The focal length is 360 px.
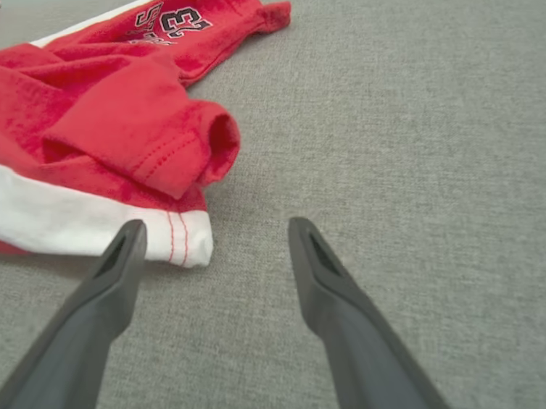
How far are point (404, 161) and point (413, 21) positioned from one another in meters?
0.128

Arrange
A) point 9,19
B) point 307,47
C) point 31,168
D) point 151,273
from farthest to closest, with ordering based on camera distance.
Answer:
point 9,19 > point 307,47 > point 151,273 > point 31,168

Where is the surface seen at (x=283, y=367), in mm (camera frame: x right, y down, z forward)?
(3, 52, 117)

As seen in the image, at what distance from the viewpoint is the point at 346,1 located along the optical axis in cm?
27.2

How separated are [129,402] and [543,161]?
0.181 m

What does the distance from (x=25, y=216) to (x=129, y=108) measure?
0.055 m

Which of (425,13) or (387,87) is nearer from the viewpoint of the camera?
(387,87)

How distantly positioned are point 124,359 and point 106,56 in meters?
0.154

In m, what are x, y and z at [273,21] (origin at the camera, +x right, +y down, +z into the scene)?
(0.000, -0.120, 0.235)

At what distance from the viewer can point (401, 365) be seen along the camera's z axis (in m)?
0.071

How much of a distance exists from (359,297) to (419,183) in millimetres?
87

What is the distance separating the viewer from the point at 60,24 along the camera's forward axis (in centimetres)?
30.3

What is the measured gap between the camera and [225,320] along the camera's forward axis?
0.412ft

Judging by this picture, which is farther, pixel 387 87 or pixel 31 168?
pixel 387 87

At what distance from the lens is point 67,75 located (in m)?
0.168

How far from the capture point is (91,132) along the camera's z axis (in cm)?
12.4

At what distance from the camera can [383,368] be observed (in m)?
0.070

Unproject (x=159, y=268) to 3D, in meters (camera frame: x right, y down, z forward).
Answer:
(-0.045, 0.026, 0.137)

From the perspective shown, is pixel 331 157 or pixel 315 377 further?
pixel 331 157

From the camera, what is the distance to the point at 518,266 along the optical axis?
13.4 centimetres

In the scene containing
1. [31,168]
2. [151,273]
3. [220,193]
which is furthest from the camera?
[220,193]

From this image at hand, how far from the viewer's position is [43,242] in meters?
0.112

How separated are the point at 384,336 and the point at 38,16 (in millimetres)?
436
